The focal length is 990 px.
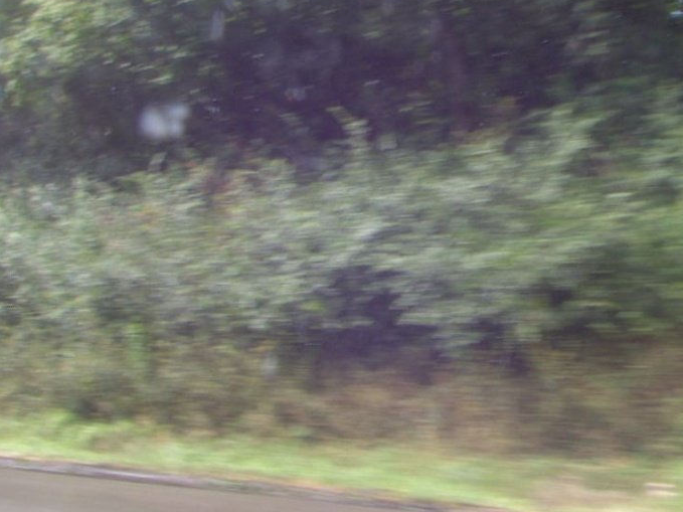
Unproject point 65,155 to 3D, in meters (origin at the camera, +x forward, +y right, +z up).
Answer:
(24.45, -6.58, 2.29)

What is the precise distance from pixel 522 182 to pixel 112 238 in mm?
7169

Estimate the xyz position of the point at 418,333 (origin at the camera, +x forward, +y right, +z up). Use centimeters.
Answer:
(1358, 109, -104)

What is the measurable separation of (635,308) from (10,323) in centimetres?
1189

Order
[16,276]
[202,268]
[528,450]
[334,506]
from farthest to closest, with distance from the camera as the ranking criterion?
[16,276], [202,268], [528,450], [334,506]

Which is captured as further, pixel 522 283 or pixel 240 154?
pixel 240 154

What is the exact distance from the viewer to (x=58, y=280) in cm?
1950

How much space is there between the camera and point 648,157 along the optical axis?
13322 mm

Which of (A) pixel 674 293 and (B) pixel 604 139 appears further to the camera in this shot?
(B) pixel 604 139

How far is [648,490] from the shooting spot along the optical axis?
9998 mm

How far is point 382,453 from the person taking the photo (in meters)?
12.3

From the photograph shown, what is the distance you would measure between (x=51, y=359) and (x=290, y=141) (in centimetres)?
624

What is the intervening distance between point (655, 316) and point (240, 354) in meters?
5.92

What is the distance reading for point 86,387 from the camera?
1594 centimetres

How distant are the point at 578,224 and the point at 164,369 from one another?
23.1ft

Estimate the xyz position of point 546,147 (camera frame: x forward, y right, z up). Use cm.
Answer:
(1593, 334, 168)

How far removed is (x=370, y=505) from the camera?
935 centimetres

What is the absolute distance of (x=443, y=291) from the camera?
12633 mm

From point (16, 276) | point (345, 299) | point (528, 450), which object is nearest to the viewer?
point (528, 450)

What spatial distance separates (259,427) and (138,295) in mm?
3973

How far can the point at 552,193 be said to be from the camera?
12504 millimetres

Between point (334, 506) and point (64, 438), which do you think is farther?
point (64, 438)

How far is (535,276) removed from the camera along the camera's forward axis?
38.0 feet
